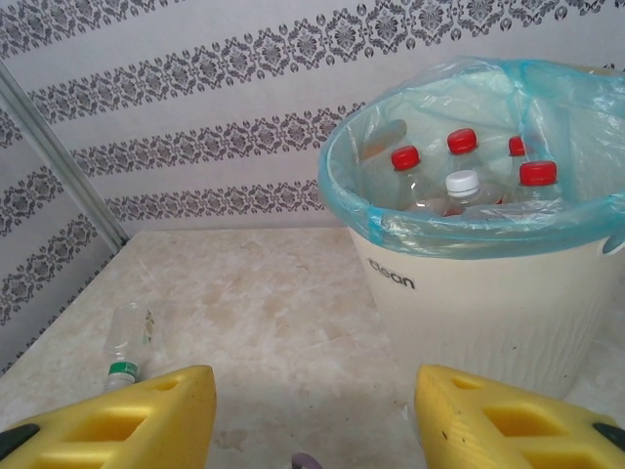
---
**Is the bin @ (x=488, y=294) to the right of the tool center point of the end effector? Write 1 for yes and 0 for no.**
1

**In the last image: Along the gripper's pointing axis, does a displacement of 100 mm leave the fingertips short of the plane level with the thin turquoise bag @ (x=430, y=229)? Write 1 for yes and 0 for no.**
1

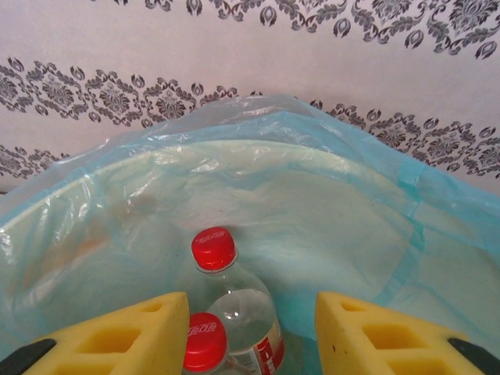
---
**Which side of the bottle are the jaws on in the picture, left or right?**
right

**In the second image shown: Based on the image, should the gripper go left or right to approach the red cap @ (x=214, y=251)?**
left

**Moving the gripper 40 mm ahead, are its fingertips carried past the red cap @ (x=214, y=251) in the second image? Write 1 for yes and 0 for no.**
0

